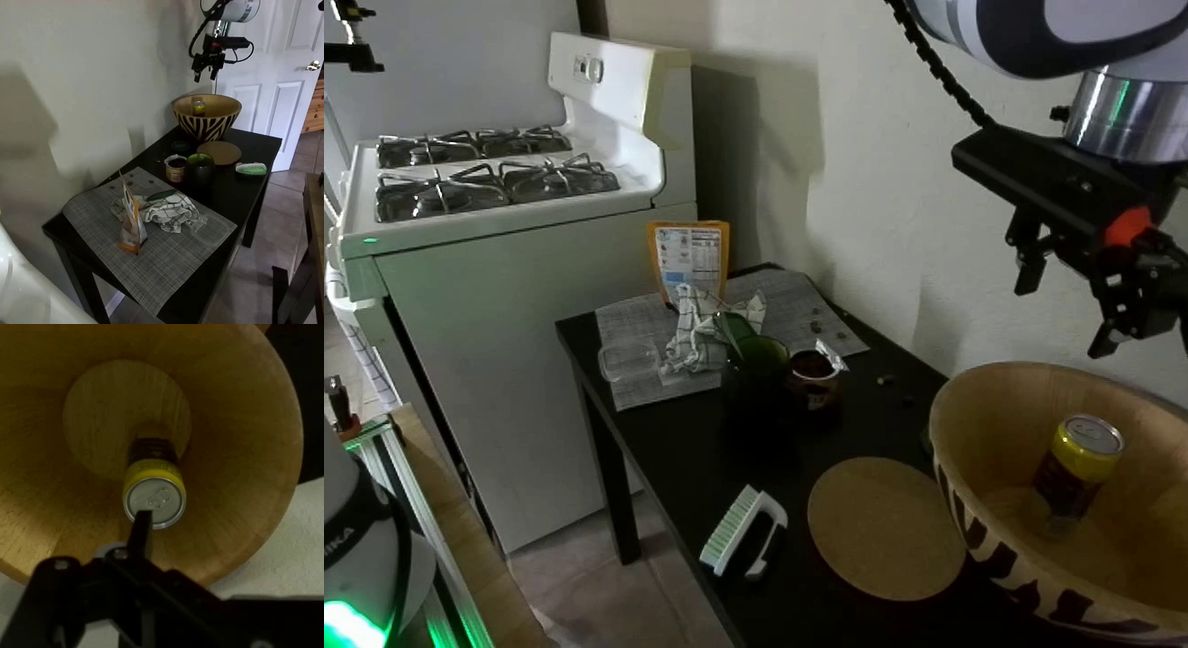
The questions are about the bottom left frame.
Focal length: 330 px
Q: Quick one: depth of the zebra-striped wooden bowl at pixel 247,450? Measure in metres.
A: The depth is 0.328 m.
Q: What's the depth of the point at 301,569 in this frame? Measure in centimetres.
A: Approximately 35.7 cm.
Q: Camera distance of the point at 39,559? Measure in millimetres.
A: 343 mm or so.
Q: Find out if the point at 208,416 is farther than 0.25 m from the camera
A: Yes
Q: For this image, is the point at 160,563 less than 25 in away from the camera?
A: Yes
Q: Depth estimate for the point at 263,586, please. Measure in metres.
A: About 0.355 m.
